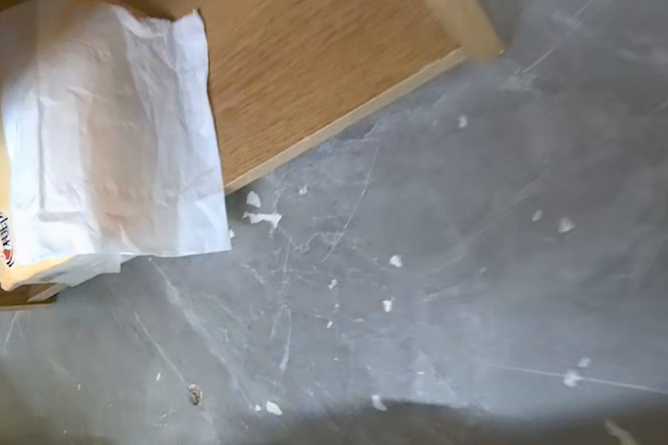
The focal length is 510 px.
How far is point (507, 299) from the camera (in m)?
0.189
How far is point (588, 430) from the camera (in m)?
0.170
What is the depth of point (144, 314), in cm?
29.5
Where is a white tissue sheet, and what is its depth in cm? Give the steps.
Pixel: (107, 104)
Endpoints: (99, 2), (122, 253)
Apparent size = √((122 - 99)² + (253 - 2)²) = 252 px
Real size ≈ 11.6 cm
Distance = focal length × real size / apparent size = 510 × 11.6 / 252 = 23.5 cm
